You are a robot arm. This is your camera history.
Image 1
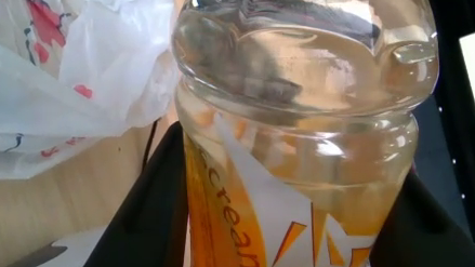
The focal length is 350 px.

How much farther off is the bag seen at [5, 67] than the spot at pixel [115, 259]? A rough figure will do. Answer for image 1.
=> Looks like 89 mm.
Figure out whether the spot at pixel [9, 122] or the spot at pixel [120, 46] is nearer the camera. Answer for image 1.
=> Closer: the spot at pixel [9, 122]
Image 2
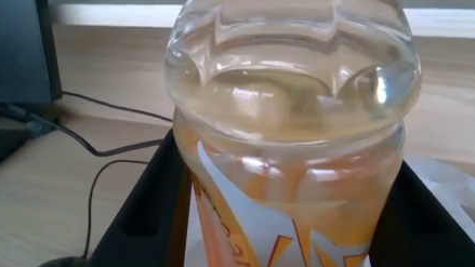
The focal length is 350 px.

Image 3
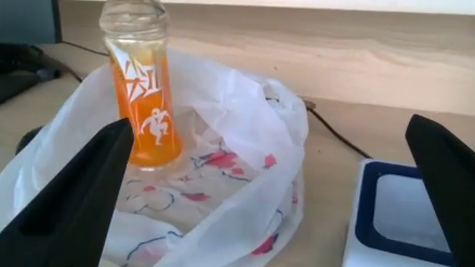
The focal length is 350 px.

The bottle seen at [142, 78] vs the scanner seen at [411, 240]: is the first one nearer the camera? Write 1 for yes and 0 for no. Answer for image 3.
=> 0
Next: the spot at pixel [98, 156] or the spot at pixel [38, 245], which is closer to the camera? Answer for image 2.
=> Looks like the spot at pixel [38, 245].
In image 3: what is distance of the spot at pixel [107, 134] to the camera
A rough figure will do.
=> It's roughly 108 mm from the lens.
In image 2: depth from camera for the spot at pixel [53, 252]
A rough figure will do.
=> Estimated at 303 mm.
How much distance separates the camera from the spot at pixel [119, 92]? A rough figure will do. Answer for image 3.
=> Depth: 367 mm.
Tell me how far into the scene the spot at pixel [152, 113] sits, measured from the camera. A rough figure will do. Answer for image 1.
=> 299 mm.
